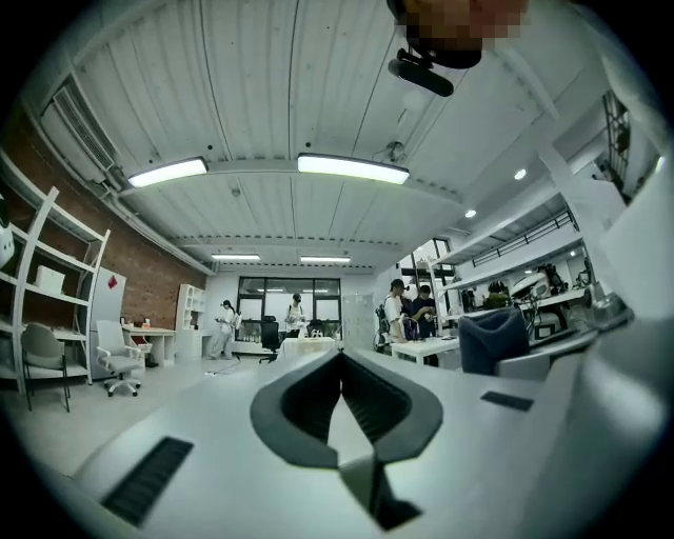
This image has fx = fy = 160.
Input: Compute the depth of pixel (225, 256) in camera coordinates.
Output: 3.26 m.
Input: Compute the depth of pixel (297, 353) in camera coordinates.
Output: 2.08 m.
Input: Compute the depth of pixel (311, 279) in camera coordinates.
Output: 5.07 m.
